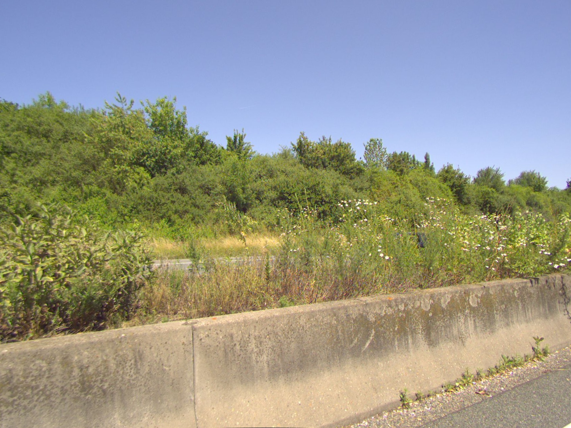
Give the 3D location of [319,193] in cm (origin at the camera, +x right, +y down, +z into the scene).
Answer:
(289, -169, 3035)

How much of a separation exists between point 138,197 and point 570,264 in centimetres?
2345

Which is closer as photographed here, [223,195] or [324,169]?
[223,195]

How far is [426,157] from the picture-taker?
48921 mm

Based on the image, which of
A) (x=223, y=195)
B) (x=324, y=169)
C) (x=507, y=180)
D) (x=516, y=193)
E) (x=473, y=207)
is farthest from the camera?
(x=507, y=180)

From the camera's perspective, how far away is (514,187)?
58873 mm

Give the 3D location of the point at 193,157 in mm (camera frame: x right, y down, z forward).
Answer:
(-9348, -5504, 35015)

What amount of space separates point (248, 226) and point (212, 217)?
2869 millimetres

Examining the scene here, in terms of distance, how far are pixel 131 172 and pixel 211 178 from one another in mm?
6170

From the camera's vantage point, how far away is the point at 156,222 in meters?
23.2

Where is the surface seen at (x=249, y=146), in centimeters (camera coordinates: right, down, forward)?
(-408, -724, 3888)

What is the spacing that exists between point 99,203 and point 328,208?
59.2 ft

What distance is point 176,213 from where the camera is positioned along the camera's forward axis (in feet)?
80.8

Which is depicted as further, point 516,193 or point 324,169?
point 516,193

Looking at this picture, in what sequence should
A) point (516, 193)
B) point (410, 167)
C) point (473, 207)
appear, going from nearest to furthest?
point (410, 167) → point (473, 207) → point (516, 193)

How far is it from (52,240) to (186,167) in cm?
2668

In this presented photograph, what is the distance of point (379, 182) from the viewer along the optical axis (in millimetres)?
37505

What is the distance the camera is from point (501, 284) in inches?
162

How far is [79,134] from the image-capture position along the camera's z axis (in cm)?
2485

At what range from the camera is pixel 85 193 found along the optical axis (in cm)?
2169

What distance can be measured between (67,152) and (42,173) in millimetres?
2185

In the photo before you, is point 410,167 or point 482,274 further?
point 410,167

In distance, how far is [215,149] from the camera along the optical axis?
3663 cm
